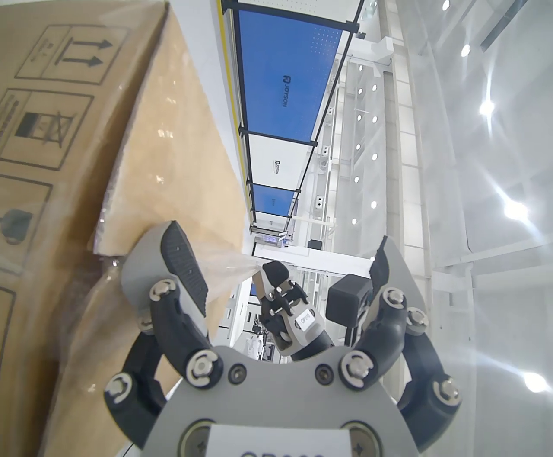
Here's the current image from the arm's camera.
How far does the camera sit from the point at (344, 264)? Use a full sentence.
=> The point at (344, 264) sits 6.85 m from the camera.
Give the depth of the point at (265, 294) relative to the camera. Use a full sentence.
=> Relative to the camera, the point at (265, 294) sits at a depth of 0.28 m.
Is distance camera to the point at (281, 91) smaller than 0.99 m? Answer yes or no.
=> no
